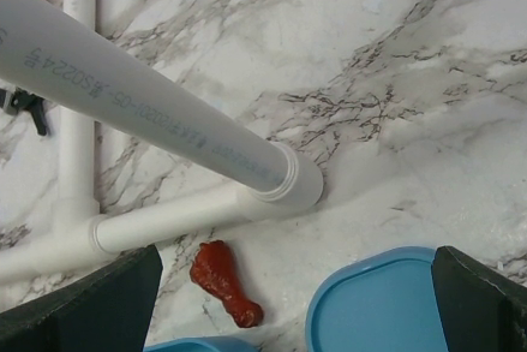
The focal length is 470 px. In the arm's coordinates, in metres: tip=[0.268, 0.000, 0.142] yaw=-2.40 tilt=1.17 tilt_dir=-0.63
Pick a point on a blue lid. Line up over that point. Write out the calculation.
Blue lid: pixel (373, 326)
Spot straight below the gripper: (399, 282)
Gap right in the picture ≈ -0.016 m
Gap up in the picture ≈ -0.022 m
Picture right, in the arm's axes = (cos(yaw), sin(yaw)) = (cos(-2.40), sin(-2.40)) = (-0.737, -0.675)
Picture up, in the arm's axes = (-sin(yaw), cos(yaw)) = (0.675, -0.737)
Move = gap right × picture right + gap up × picture up = -0.016 × (-0.737, -0.675) + (-0.022) × (0.675, -0.737) = (-0.003, 0.027) m
Target = tip + move = (0.268, 0.000) + (-0.003, 0.027) = (0.265, 0.027) m
Distance to move = √((-0.003)² + 0.027²) = 0.027 m
Already lined up (within 0.02 m)? 0.027 ≥ 0.02, so no
